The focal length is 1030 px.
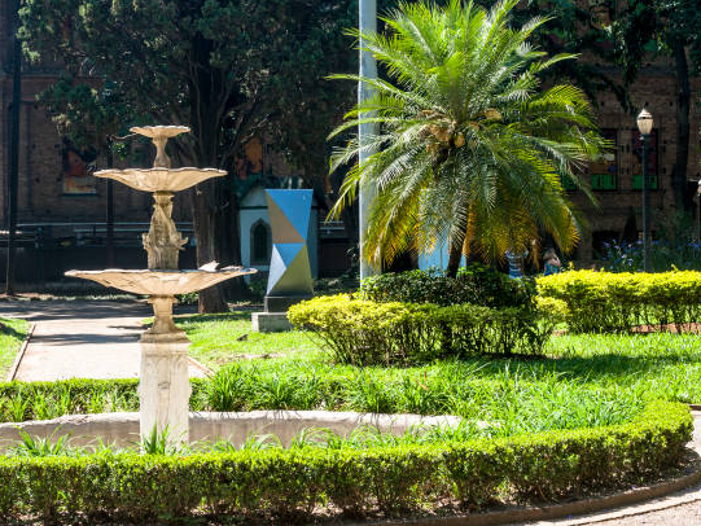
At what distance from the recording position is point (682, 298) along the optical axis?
17.2 metres

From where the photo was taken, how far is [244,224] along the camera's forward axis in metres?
42.7

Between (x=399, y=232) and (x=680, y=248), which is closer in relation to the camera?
(x=399, y=232)

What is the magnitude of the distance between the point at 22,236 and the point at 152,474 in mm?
41561

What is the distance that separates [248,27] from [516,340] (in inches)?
688

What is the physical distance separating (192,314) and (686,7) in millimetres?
17705

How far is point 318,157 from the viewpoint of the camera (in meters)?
30.8

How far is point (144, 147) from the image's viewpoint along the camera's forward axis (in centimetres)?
4131

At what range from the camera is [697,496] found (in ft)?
24.6

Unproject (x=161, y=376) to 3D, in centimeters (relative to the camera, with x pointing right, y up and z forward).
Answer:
(-146, -87, 792)

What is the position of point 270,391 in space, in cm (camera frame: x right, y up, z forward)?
(-77, -123, 984)

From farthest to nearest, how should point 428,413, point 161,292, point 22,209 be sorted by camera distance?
1. point 22,209
2. point 428,413
3. point 161,292

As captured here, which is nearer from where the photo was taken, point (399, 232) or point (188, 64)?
point (399, 232)

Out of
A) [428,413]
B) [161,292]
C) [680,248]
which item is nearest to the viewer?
[161,292]

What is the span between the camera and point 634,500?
7416 mm

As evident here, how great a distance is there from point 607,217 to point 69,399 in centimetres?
3545

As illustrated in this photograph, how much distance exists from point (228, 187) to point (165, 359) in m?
30.1

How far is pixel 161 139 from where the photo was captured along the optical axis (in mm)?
8292

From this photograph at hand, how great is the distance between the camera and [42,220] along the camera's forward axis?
4801 cm

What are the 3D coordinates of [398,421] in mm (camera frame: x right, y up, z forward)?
(420, -1389, 8989)

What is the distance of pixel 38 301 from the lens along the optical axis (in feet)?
133

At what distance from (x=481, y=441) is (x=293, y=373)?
3939 mm

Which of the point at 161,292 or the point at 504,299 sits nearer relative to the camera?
the point at 161,292
